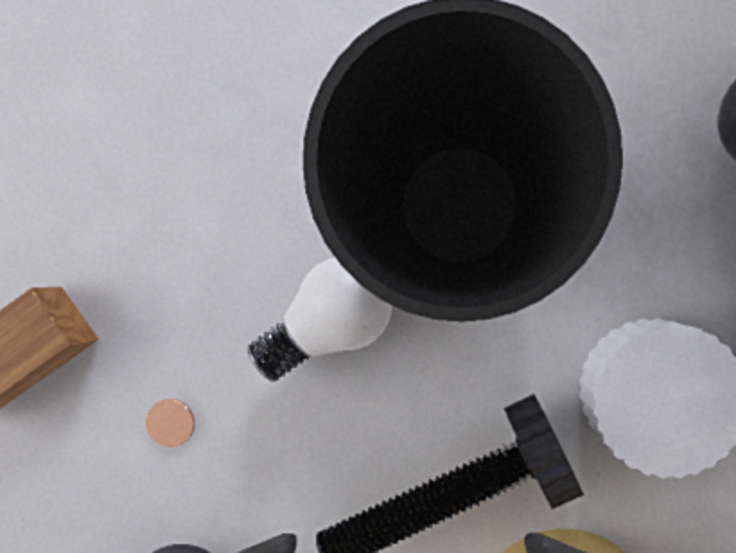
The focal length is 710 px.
[INFO] planar gripper move to the block at (6, 354) (cm): left 14.2 / up 3.2
[INFO] the cup at (462, 158) L/R of the fingertips: right
[INFO] gripper approach offset of the bulb at (320, 322) (cm): 7.1
[INFO] end effector line-up move for the bulb at (320, 322) (cm): left 3.0 / up 4.5
[INFO] forward end effector travel left to the block at (6, 354) (cm): 8.8
[INFO] the cup at (462, 158) forward distance from tips along the gripper's pointing direction (cm): 9.6
[INFO] fingertips to the coin at (169, 422) (cm): left 9.1 / up 0.4 / forward 10.3
[INFO] the cup at (462, 158) vertical misalignment, end effector frame (cm): up 10.1
